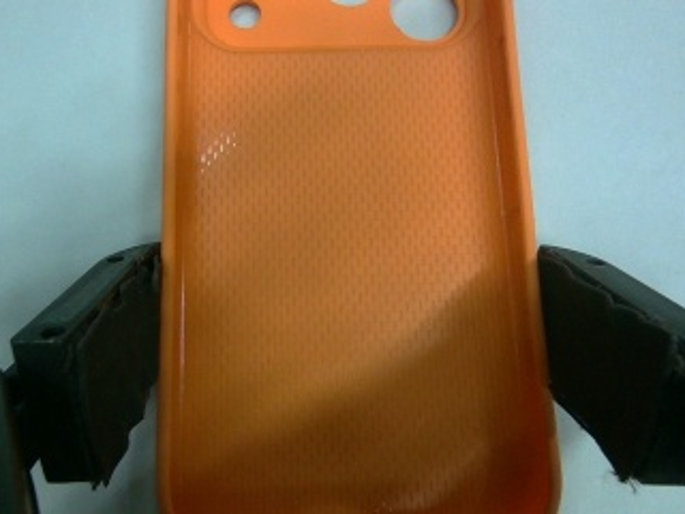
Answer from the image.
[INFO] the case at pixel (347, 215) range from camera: 9cm
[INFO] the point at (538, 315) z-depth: 9cm
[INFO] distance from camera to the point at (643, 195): 11cm
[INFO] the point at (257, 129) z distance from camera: 10cm
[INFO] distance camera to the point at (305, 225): 9cm
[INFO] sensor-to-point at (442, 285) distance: 9cm
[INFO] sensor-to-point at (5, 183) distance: 10cm
